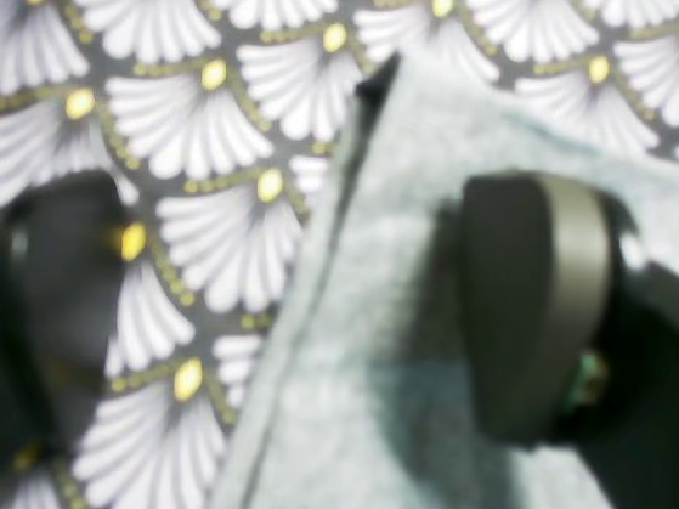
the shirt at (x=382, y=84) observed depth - 13.5 cm
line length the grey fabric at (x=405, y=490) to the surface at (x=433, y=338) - 2.7 cm
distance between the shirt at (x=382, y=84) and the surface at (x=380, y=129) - 1.4 cm
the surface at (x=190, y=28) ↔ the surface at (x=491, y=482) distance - 10.5 cm
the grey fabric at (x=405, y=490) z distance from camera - 11.3 cm
